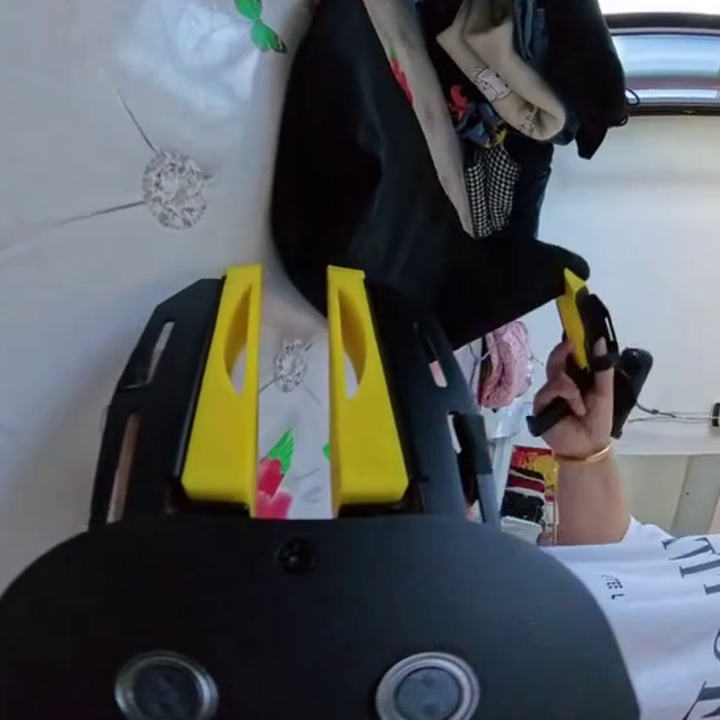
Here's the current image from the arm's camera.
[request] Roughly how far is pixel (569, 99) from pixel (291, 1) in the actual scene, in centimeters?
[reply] 64.2 cm
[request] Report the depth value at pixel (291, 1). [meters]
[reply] 0.218 m
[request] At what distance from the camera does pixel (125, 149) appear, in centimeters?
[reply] 13.7 cm
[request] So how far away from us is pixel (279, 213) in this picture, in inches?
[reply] 9.6 in
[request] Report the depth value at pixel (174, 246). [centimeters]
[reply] 17.7 cm
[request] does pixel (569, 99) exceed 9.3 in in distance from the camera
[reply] yes
